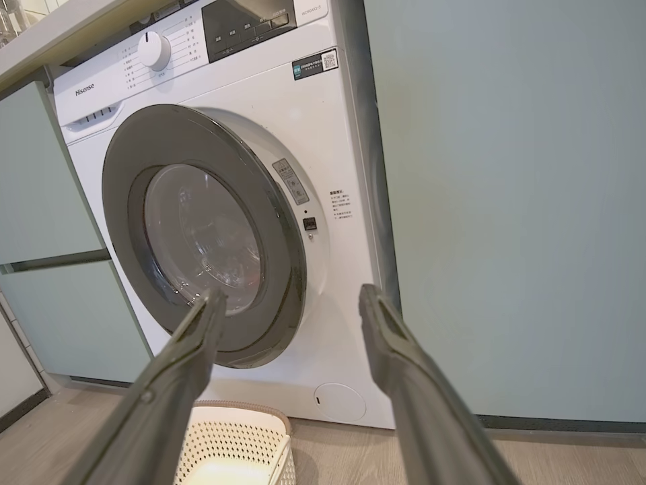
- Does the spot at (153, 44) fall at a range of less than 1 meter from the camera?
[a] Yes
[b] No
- a
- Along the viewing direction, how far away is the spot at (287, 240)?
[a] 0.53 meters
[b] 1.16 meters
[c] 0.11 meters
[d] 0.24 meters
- a
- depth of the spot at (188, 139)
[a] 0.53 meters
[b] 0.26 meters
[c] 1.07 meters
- a
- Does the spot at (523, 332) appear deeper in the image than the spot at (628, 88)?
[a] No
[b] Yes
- b
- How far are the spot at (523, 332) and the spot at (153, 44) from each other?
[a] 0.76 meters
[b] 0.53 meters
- a
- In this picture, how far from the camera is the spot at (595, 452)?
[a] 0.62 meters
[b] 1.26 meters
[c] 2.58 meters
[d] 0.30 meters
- a
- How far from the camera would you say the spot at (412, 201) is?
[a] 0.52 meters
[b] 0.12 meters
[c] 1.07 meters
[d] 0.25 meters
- a
